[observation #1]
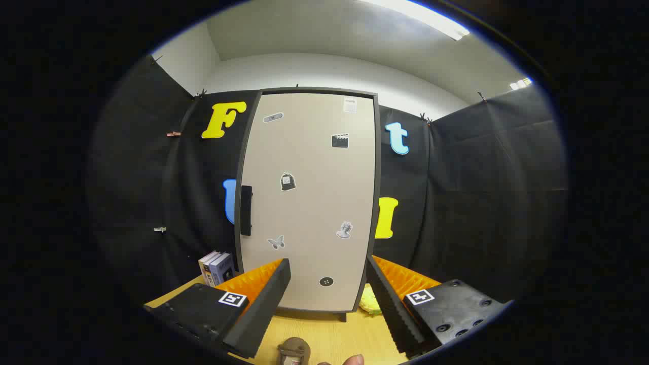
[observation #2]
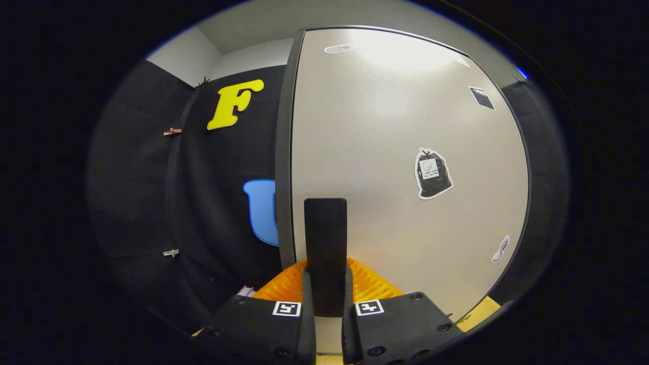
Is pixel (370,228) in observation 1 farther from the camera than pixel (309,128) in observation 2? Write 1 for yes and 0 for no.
1

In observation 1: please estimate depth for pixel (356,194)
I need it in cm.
42.4

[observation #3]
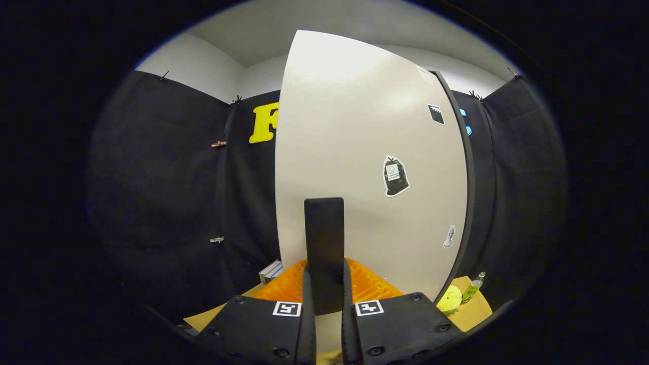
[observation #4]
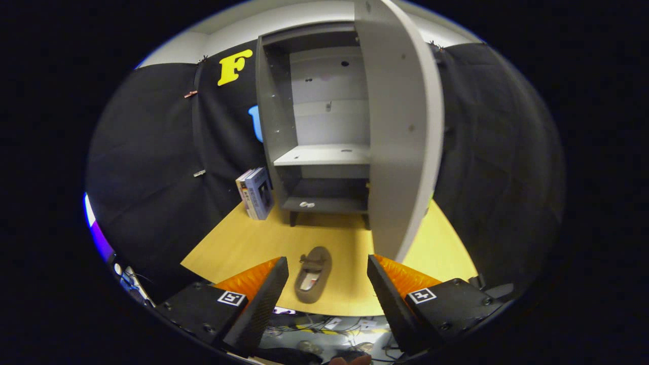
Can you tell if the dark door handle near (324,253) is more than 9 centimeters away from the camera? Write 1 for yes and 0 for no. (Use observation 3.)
1

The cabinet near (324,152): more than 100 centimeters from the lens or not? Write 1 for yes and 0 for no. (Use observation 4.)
0

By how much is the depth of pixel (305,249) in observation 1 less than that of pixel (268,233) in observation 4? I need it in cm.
25.5

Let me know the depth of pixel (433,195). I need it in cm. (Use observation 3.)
17.1

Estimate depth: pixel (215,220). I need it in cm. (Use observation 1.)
76.0

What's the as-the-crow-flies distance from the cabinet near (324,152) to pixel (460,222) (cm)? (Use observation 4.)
105.1

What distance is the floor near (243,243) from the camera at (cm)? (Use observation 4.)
59.9

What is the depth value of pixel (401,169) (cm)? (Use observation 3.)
16.6

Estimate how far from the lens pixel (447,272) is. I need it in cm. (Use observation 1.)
66.8

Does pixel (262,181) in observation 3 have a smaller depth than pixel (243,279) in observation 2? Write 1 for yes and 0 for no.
0

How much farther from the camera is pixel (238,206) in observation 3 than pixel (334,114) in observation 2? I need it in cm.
67.8

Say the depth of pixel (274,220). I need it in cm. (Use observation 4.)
73.6

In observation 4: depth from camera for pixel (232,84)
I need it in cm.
65.4

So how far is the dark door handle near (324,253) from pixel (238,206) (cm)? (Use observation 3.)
85.9

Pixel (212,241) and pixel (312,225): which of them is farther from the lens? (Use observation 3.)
pixel (212,241)

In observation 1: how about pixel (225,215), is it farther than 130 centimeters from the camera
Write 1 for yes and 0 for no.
0

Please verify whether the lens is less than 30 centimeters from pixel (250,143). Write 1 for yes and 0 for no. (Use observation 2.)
0

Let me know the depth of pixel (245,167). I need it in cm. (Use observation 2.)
57.6

